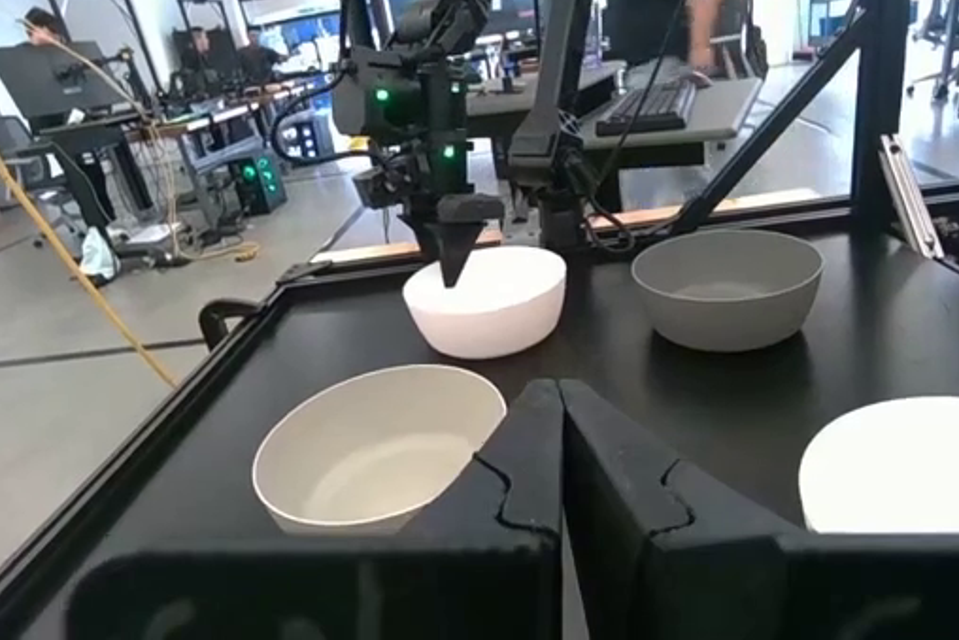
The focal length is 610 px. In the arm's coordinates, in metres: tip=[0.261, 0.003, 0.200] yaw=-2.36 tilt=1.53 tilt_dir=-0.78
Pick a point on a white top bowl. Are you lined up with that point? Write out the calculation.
White top bowl: at (927, 463)
Spot straight below the gripper: below the image
Offset right in the image ≈ 0.194 m
Offset up in the image ≈ 0.177 m
Image right, in the arm's axes = (cos(yaw), sin(yaw)) = (cos(-2.36), sin(-2.36)) = (-0.710, -0.704)
Image up, in the arm's axes = (-sin(yaw), cos(yaw)) = (0.704, -0.710)
Move = offset right × image right + offset up × image up = 0.194 × (-0.710, -0.704) + 0.177 × (0.704, -0.710) = (-0.013, -0.262) m
Target = tip + move = (0.261, 0.003) + (-0.013, -0.262) = (0.248, -0.259) m
Length of the move = √((-0.013)² + (-0.262)²) = 0.262 m
Lined up (within 0.02 m)? 0.262 ≥ 0.02, so no
